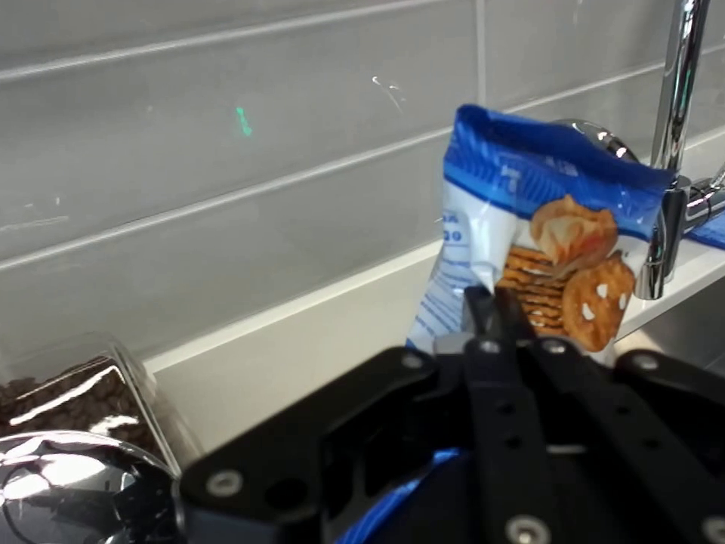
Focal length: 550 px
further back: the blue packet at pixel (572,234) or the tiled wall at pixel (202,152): the tiled wall
